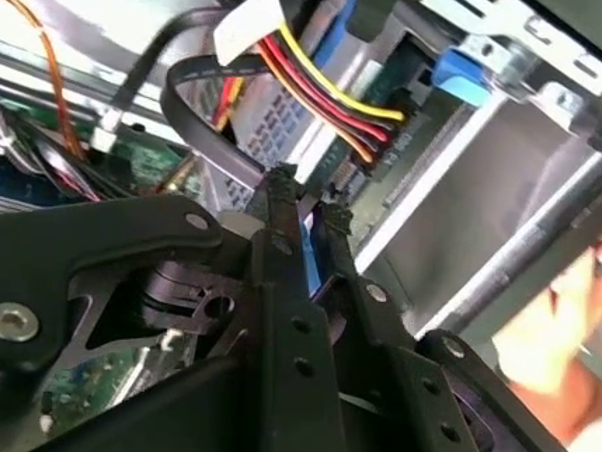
Between the surface at 341,190 and the surface at 545,156, the one lying at greater depth is the surface at 545,156.
The camera sees the surface at 0,317 at a depth of 0.066 m.
Measured from the camera, the surface at 424,30 is 0.160 m away.
